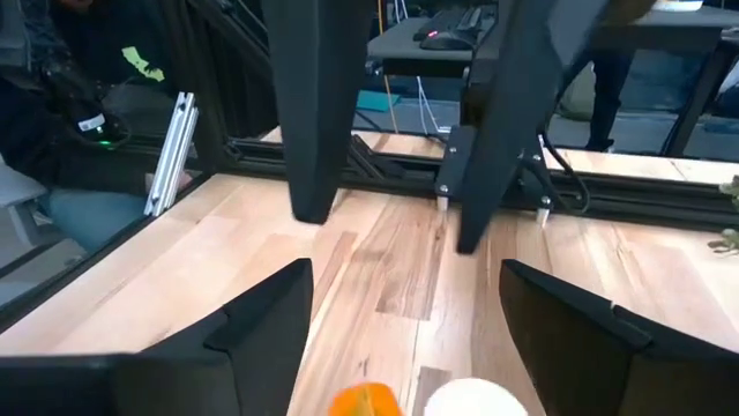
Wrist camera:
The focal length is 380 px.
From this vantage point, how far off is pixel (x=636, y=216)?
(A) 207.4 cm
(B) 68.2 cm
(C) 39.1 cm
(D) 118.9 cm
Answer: C
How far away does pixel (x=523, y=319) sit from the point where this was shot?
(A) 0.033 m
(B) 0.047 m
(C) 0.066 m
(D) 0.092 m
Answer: D
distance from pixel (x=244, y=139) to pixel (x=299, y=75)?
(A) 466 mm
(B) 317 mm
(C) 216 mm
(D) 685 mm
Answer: A
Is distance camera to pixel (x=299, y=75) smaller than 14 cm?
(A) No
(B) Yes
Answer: B
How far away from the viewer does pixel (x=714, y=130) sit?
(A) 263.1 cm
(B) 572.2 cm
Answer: A
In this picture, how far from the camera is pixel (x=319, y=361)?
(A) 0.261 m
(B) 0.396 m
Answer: A
